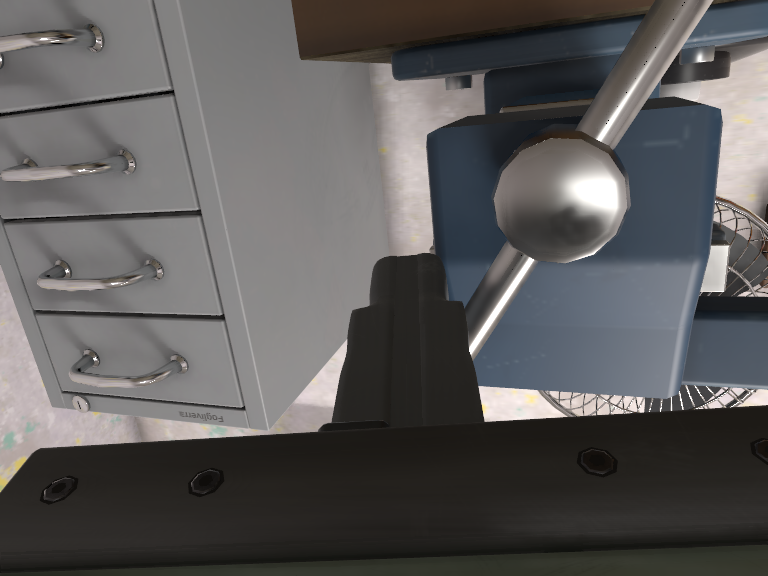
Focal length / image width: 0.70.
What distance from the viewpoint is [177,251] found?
18.78 inches

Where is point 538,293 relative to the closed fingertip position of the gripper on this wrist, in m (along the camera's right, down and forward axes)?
(0.039, 0.003, 0.003)

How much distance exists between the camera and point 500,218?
125 millimetres

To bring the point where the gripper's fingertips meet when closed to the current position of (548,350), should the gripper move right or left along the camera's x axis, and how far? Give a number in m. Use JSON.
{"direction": "right", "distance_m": 0.047}

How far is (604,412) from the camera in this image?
0.849 metres

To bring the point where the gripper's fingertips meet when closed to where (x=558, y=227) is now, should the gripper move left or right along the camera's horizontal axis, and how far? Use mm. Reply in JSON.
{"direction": "right", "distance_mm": 31}

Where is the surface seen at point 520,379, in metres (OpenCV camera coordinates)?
(0.049, 0.033, 0.195)

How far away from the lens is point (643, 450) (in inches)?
2.69

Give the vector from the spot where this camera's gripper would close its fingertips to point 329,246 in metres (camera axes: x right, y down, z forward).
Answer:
(-0.072, -0.048, 0.480)

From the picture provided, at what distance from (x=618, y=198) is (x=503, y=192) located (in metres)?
0.024

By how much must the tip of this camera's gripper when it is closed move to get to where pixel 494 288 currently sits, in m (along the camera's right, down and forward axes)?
(0.020, 0.001, -0.025)

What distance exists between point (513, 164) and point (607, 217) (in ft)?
0.076

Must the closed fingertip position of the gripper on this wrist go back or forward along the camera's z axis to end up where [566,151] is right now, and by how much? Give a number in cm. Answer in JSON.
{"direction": "back", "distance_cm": 4.8}

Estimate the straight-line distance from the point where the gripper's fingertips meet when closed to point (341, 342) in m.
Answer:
0.524

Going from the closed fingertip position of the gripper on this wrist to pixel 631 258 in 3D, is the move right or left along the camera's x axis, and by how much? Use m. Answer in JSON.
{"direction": "right", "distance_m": 0.060}

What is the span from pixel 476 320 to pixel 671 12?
0.260 ft

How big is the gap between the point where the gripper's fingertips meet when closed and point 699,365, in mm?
103

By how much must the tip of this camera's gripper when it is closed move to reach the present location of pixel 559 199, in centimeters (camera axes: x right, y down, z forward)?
(3.1, -1.8, -4.5)

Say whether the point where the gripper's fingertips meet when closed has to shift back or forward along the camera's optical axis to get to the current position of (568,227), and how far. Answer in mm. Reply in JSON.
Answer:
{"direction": "back", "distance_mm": 43}

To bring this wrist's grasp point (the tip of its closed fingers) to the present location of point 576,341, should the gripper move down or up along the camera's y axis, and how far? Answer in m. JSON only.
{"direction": "down", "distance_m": 0.019}
